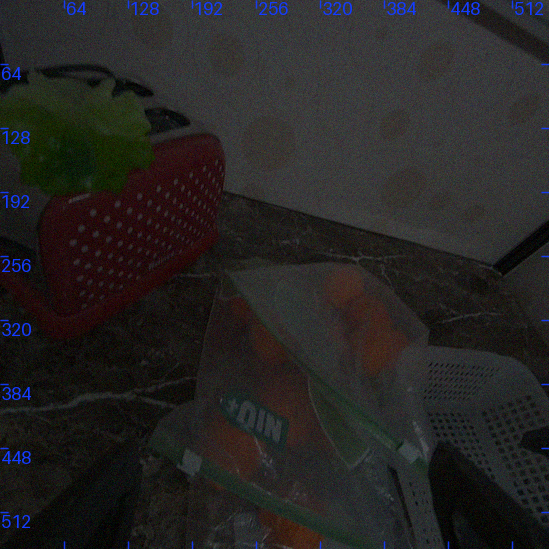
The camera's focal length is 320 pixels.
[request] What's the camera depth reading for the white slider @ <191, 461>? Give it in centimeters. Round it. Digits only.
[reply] 22
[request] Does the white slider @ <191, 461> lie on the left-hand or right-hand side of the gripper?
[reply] left
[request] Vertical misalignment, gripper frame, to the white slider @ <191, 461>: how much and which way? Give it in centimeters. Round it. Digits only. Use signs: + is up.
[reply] -11
